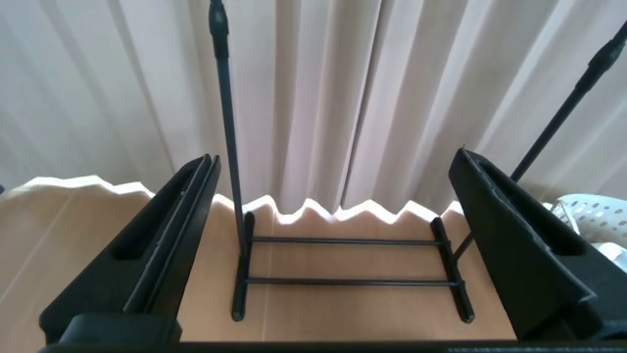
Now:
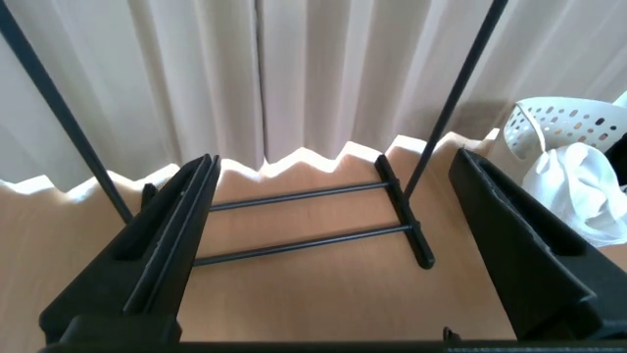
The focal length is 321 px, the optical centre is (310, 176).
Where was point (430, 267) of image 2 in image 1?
[470, 322]
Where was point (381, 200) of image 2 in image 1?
[433, 257]
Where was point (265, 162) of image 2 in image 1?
[340, 206]
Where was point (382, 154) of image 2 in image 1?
[438, 216]
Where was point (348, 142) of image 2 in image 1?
[409, 201]
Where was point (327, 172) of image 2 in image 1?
[389, 224]
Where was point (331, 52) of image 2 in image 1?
[410, 137]
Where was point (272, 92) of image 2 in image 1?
[359, 160]
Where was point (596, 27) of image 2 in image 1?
out of view
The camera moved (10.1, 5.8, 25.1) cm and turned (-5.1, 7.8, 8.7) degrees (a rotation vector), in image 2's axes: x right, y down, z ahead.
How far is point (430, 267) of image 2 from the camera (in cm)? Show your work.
Same point in image 1: (470, 322)
Lens distortion: small
With the camera's turn undone = (470, 322) rotated by (5.1, -7.8, -8.7) degrees = (431, 261)
Shift in y = 261 - 267 = -6 px, too small to triangulate
Estimated depth ~ 88.5 cm
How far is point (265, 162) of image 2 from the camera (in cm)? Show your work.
Same point in image 1: (340, 206)
Lens distortion: small
With the camera's turn undone = (340, 206) rotated by (5.1, -7.8, -8.7) degrees = (298, 176)
Shift in x = 298 - 265 = 33 px
Pixels from centre = 298 - 310 = -12 px
Depth = (focal length * move right - pixels from centre * move ahead) / shift = (321 * 10.1 - (-12) * 25.1) / 33 = (3242.1 - (-301.2)) / 33 = 3543.3 / 33 = 107.4 cm
